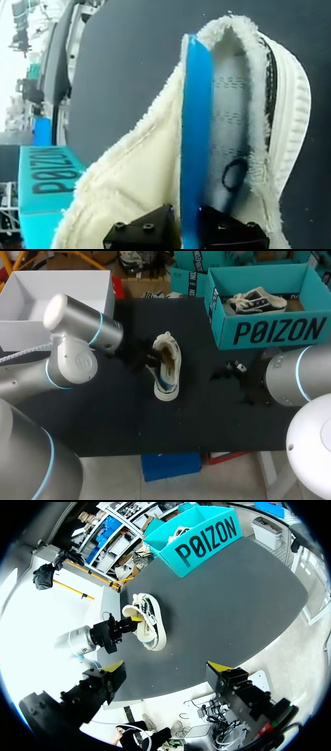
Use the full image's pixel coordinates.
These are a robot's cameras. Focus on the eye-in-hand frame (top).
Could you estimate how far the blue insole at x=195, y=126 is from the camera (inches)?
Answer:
4.0in
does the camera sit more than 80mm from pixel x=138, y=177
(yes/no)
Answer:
yes
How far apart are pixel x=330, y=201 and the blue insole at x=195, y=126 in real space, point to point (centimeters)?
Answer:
9.4cm
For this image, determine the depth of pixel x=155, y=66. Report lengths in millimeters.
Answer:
236mm
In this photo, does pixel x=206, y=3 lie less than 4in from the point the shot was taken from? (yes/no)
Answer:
no
